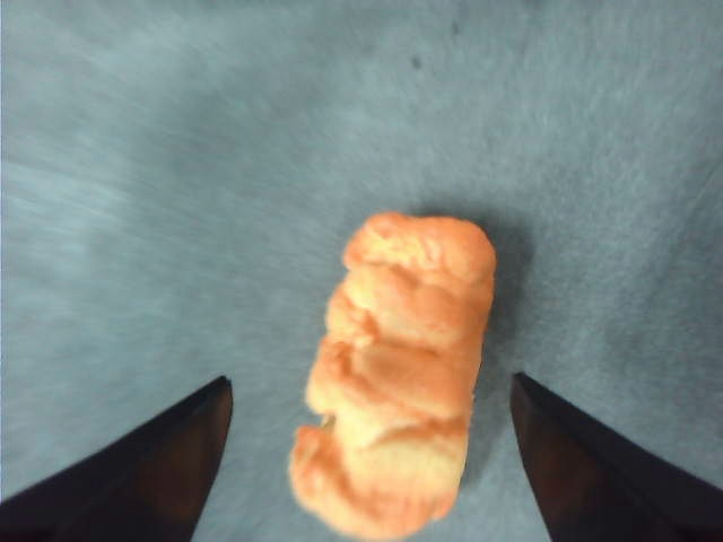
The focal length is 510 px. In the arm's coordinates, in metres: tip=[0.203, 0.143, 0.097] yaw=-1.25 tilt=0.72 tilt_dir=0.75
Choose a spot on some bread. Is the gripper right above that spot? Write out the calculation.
Bread: at (395, 367)
Where the gripper would land: (409, 395)
Gap right in the picture ≈ -0.005 m
Gap up in the picture ≈ 0.009 m
Picture right, in the arm's axes = (cos(yaw), sin(yaw)) = (cos(-1.25), sin(-1.25)) = (0.315, -0.949)
Picture up, in the arm's axes = (-sin(yaw), cos(yaw)) = (0.949, 0.315)
Move = gap right × picture right + gap up × picture up = -0.005 × (0.315, -0.949) + 0.009 × (0.949, 0.315) = (0.007, 0.008) m
Target = tip + move = (0.203, 0.143) + (0.007, 0.008) = (0.210, 0.151) m
Distance to move = √(0.007² + 0.008²) = 0.011 m
Lined up (within 0.02 m)? 0.011 < 0.02, so yes
